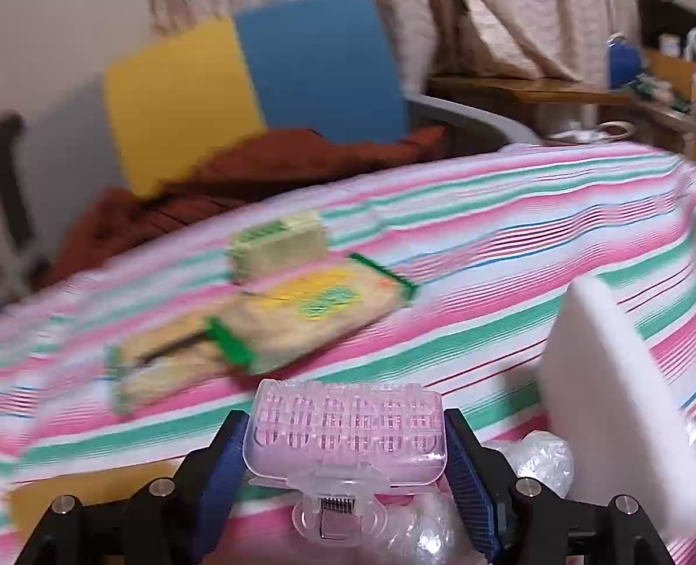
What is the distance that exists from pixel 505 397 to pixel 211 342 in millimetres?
152

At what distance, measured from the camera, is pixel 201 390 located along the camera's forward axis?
0.589 feet

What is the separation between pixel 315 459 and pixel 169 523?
0.047m

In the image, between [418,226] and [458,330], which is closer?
[458,330]

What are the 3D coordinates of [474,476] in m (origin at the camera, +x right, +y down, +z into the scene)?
(0.031, 0.047, 0.075)

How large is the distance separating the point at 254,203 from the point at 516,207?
32.4 cm

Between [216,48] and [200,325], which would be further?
[216,48]

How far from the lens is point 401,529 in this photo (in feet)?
0.254

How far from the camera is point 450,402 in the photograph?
0.148m

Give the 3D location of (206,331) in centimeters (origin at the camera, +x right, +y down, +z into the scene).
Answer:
(-7.9, 2.6, 18.9)

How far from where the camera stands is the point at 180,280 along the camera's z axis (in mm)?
280

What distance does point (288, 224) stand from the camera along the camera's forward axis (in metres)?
0.259

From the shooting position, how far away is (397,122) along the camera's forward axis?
876 millimetres

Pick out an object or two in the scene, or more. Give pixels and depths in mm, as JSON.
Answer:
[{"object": "pink translucent ridged plastic clip", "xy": [348, 435], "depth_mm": 99}, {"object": "striped desk", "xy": [520, 240], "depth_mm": 238}]

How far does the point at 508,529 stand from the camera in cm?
5.7

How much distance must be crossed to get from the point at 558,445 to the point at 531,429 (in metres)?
0.031

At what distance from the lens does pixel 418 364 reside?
0.170 metres

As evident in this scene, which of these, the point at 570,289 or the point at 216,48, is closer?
the point at 570,289
